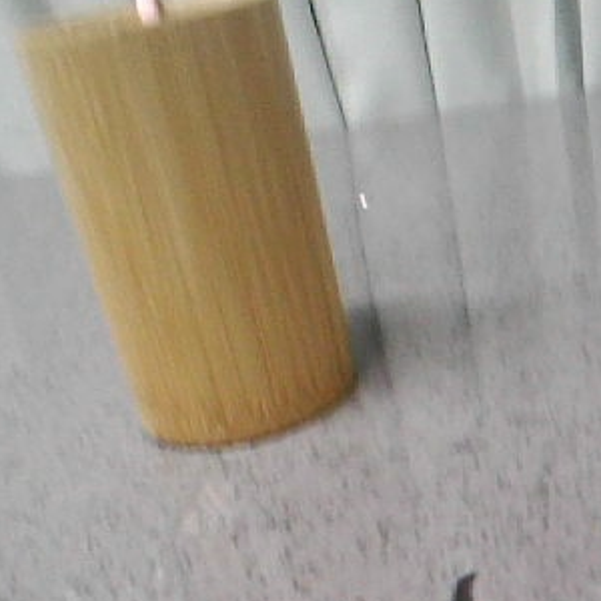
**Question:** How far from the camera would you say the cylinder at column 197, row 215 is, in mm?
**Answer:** 296

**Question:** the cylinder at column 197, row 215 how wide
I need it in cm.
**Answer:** 7.5

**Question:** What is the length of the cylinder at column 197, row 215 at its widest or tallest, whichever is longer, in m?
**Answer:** 0.129

